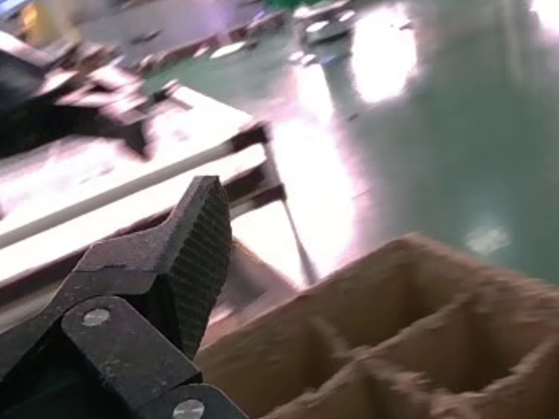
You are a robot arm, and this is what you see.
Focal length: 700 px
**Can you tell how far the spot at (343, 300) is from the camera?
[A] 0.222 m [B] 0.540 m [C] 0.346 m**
B

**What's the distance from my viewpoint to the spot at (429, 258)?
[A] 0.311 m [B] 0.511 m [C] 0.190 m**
B

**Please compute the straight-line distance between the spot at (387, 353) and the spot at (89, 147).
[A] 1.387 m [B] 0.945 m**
A

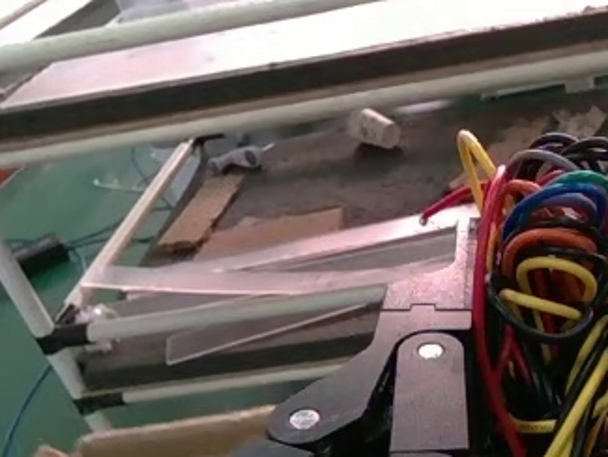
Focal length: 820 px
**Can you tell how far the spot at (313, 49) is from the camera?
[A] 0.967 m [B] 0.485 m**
A

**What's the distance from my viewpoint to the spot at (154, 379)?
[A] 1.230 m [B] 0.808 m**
A

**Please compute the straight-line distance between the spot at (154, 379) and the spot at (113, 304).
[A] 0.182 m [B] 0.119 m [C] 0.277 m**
A

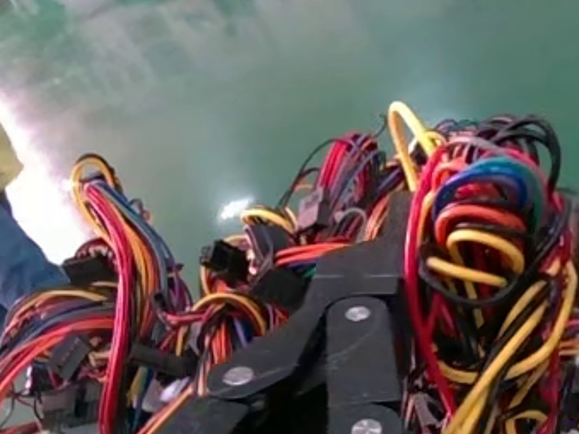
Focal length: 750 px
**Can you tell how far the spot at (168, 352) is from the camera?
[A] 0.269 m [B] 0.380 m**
B

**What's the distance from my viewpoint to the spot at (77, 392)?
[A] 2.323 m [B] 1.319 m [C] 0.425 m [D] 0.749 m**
C

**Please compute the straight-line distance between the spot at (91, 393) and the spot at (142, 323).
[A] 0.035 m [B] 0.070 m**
B

